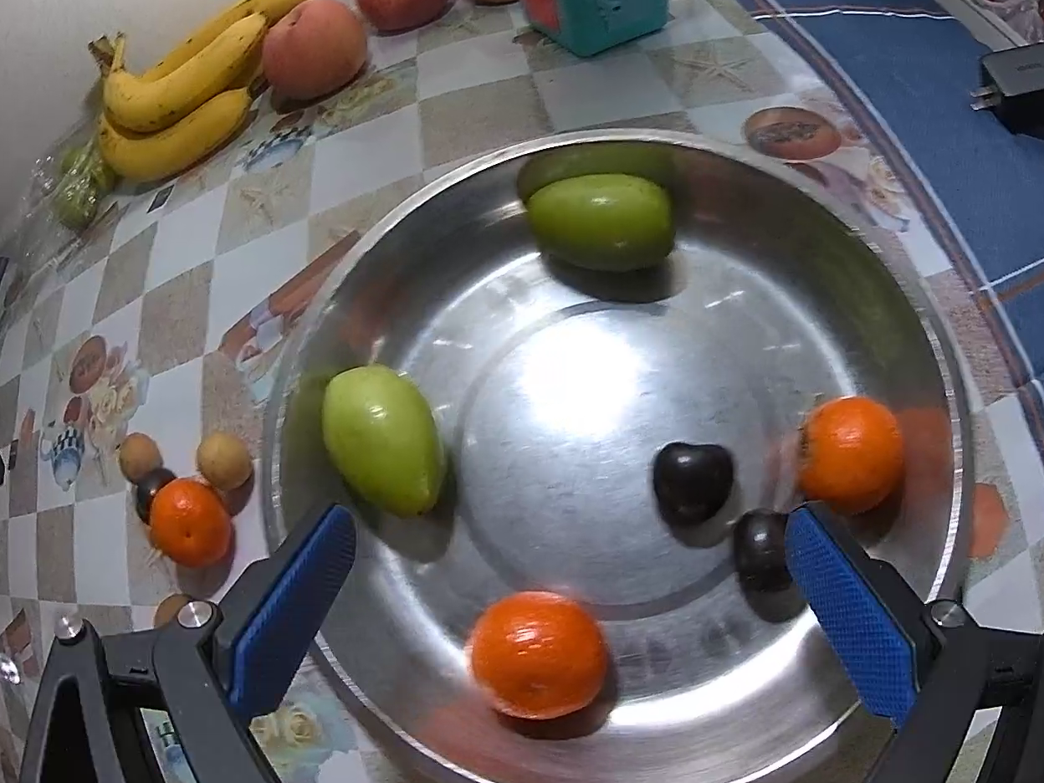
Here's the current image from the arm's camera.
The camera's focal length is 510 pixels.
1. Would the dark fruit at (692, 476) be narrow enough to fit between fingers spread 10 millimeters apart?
No.
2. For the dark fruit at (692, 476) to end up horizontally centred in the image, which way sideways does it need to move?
Left.
